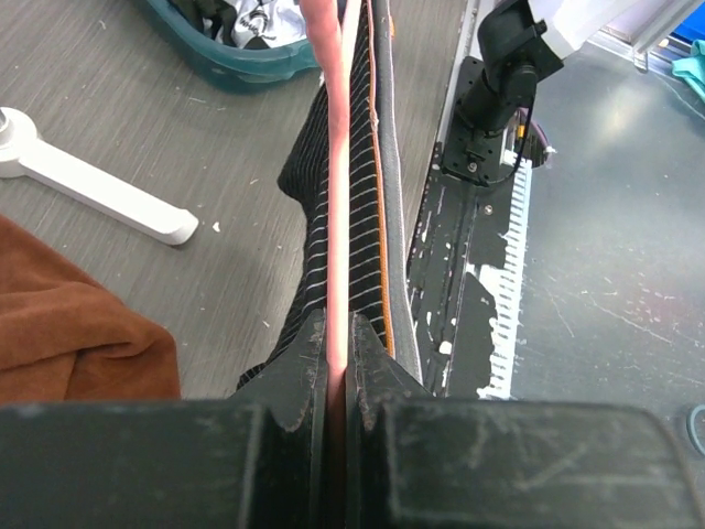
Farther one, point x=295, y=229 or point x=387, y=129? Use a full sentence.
Of point x=295, y=229 and point x=387, y=129, the camera is farther from point x=295, y=229.
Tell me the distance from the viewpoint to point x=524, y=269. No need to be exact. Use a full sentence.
Point x=524, y=269 lies at roughly 535 mm from the camera.
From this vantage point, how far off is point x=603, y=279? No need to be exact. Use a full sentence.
In camera coordinates, point x=603, y=279 has a depth of 560 mm.
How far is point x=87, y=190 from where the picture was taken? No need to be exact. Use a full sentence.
The depth at point x=87, y=190 is 414 mm.
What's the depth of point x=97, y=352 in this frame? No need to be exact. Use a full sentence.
The camera's distance to point x=97, y=352 comes out to 349 mm.
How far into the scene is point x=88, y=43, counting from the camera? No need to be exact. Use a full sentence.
Along the camera's viewing axis, point x=88, y=43 is 497 mm out.
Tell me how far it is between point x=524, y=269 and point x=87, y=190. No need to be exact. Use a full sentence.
The distance of point x=524, y=269 from point x=87, y=190 is about 449 mm.
